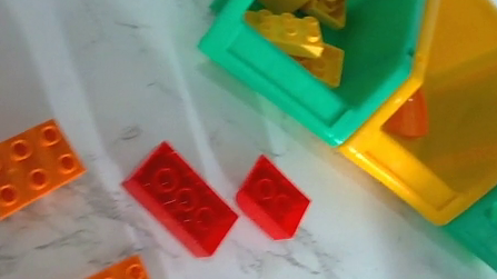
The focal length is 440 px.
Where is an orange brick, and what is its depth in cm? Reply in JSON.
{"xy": [20, 169], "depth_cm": 20.6}
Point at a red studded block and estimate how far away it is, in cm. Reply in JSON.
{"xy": [163, 185], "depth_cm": 24.3}
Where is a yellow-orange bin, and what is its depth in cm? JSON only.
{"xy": [470, 47], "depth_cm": 38.4}
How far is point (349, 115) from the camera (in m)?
0.29
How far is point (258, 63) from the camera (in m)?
0.27
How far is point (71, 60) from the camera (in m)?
0.25
